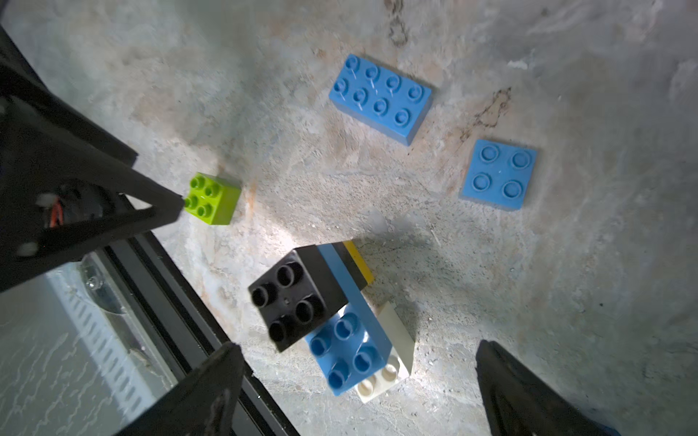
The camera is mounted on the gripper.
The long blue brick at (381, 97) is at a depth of 15 cm.
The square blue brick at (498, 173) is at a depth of 14 cm.
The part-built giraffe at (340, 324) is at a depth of 12 cm.
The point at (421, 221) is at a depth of 17 cm.
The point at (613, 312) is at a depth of 14 cm.
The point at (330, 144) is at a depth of 18 cm.
